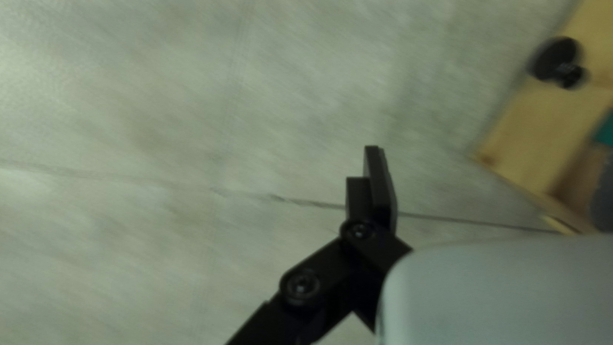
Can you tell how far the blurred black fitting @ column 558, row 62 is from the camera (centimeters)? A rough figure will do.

Its depth is about 24 centimeters.

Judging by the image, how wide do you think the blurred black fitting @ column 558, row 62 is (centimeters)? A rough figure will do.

Somewhere near 3 centimeters.

